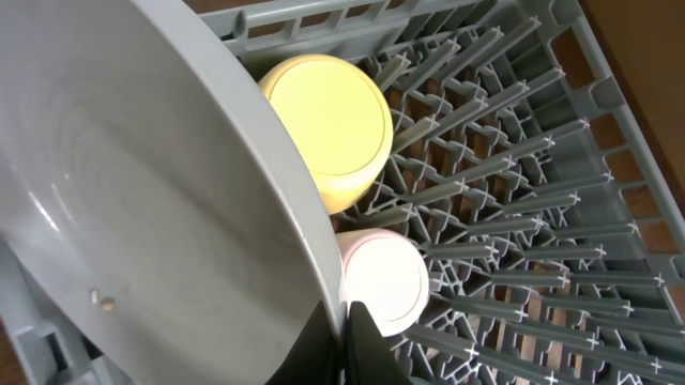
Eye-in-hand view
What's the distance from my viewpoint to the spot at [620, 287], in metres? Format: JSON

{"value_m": 0.403}

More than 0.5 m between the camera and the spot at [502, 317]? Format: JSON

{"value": false}

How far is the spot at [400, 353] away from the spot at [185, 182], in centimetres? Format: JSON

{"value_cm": 25.4}

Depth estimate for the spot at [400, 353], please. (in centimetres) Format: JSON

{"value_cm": 30.3}

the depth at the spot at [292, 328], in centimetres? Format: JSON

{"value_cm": 12.8}

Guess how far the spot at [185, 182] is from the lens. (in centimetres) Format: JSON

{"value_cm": 12.5}

